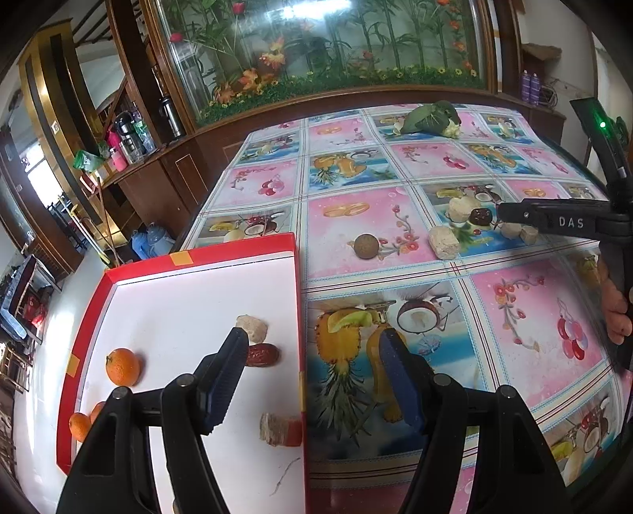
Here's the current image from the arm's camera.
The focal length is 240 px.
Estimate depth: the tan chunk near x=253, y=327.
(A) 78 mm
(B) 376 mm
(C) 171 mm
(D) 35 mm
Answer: (C) 171 mm
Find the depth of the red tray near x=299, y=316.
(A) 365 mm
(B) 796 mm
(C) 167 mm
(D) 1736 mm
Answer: (C) 167 mm
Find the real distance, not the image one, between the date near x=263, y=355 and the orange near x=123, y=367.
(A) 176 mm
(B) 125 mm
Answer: (B) 125 mm
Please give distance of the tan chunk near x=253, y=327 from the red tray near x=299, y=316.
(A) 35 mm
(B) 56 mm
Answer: (A) 35 mm
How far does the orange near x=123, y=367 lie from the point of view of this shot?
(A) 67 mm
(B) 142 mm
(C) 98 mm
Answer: (B) 142 mm
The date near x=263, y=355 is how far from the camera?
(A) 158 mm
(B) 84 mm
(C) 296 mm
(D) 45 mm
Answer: (A) 158 mm
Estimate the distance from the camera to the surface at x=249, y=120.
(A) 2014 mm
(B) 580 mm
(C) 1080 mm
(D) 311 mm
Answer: (C) 1080 mm
